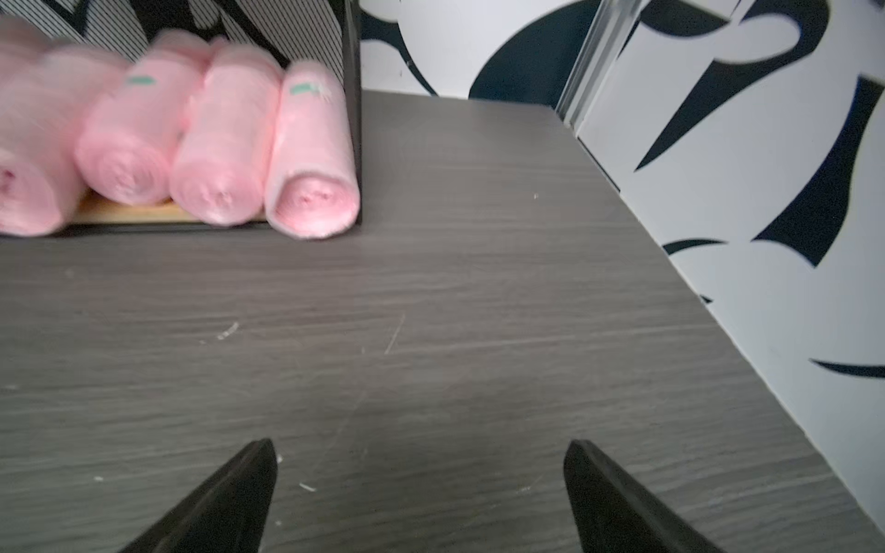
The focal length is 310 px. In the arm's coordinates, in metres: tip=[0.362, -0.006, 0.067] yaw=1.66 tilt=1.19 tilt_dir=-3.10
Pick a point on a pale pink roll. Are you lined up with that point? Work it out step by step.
Pale pink roll: at (219, 169)
Spot straight below the gripper: (414, 491)
Offset right in the image ≈ -0.116 m
Offset up in the image ≈ 0.130 m
Image right, in the arm's axes = (cos(yaw), sin(yaw)) = (cos(1.66), sin(1.66)) = (-0.089, 0.996)
Image up, in the arm's axes = (-sin(yaw), cos(yaw)) = (-0.996, -0.089)
Move = offset right * image right + offset up * image up = -0.116 * (-0.089, 0.996) + 0.130 * (-0.996, -0.089) = (-0.119, -0.127) m
Target = tip + move = (0.362, -0.006) + (-0.119, -0.127) = (0.243, -0.133) m
Length of the move = sqrt((-0.119)^2 + (-0.127)^2) = 0.174 m
Lined up (within 0.02 m)? 0.174 >= 0.02, so no
